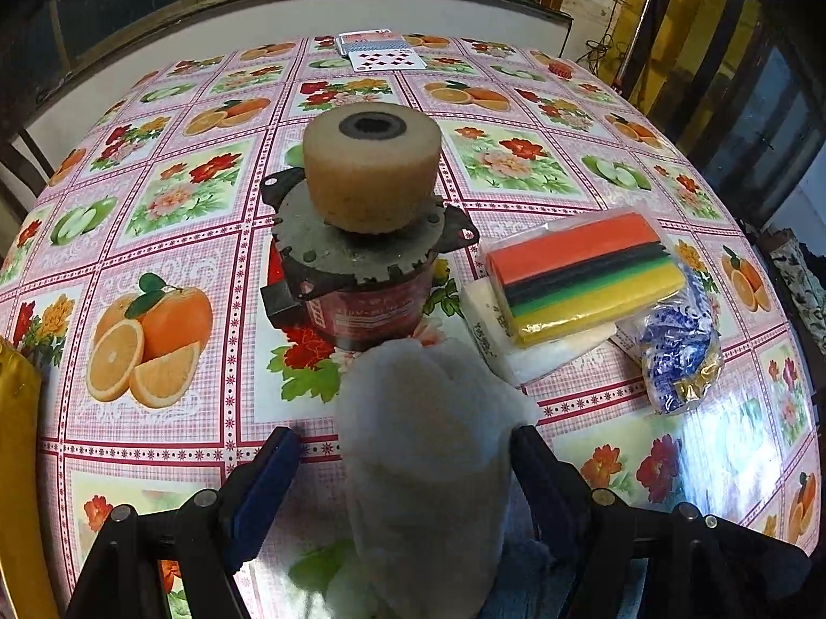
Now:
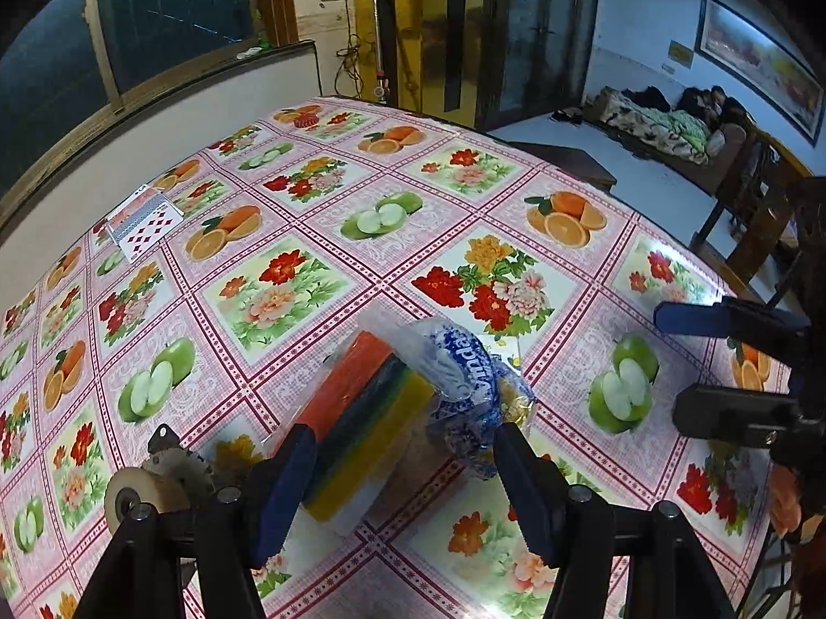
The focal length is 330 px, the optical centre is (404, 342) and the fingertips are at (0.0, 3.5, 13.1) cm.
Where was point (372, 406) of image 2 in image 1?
[615, 268]
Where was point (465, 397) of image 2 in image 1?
[693, 317]
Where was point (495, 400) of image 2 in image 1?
[709, 338]
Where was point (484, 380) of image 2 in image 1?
[708, 315]
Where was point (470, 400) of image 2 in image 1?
[696, 321]
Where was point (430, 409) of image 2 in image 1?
[658, 309]
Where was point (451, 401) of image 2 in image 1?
[681, 313]
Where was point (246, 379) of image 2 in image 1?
[461, 197]
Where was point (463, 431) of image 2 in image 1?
[674, 348]
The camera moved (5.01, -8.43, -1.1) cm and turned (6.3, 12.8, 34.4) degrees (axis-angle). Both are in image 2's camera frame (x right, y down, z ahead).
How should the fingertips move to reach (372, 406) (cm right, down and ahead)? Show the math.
Match in image 1: (615, 268)
Lens distortion: too large to triangulate
Depth by eye ≈ 13.8 cm
Right of the camera = (x − centre x) × depth ÷ focal length = (372 − 404) × 13.8 ÷ 330 = -1.3 cm
Down from the camera = (y − centre y) × depth ÷ focal length = (406 − 342) × 13.8 ÷ 330 = 2.7 cm
From the fingertips = (right, down, depth) − fingertips = (-1.3, 2.7, 13.8) − (0.0, 3.5, 13.1) = (-1.3, -0.8, 0.7) cm
Is that point where the fingertips would close? maybe
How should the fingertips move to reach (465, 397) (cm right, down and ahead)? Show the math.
Match in image 1: (693, 317)
Lens distortion: too large to triangulate
Depth by eye ≈ 13.9 cm
Right of the camera = (x − centre x) × depth ÷ focal length = (465 − 404) × 13.9 ÷ 330 = 2.6 cm
Down from the camera = (y − centre y) × depth ÷ focal length = (397 − 342) × 13.9 ÷ 330 = 2.3 cm
From the fingertips = (right, down, depth) − fingertips = (2.6, 2.3, 13.9) − (0.0, 3.5, 13.1) = (2.6, -1.2, 0.8) cm
Is that point where the fingertips would close? maybe
